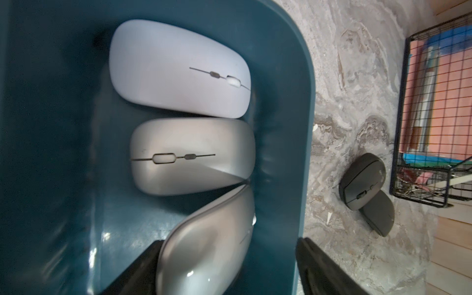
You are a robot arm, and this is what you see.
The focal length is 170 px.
Input: I'm curious how long the grey mouse @ (362, 180) is. Measure in cm. Reply in plain English.
Output: At its longest, the grey mouse @ (362, 180) measures roughly 8.6 cm.
Input: Estimate the silver mouse @ (192, 155)'s real width, not how big it looks in the image. Measure in cm. Reply in plain English.
Output: The physical width of the silver mouse @ (192, 155) comes out to 5.5 cm.
Input: Can the hand, opened 3 cm, get around the white mouse @ (172, 70)?
Output: no
Input: The grey mouse @ (362, 180) or the white mouse @ (172, 70), which one's closer? Reply in plain English.
Output: Between the white mouse @ (172, 70) and the grey mouse @ (362, 180), the one that comes first in depth is the white mouse.
Input: Please estimate the real-world length of the white mouse @ (172, 70), taking its longest visible dimension. Measure in cm. Reply in plain English.
Output: Physically, the white mouse @ (172, 70) is about 10.6 cm in length.
Input: What does the silver mouse @ (192, 155) measure lengthwise (cm)? Reply in plain English.
Output: Measured end to end, the silver mouse @ (192, 155) is approximately 10.4 cm.
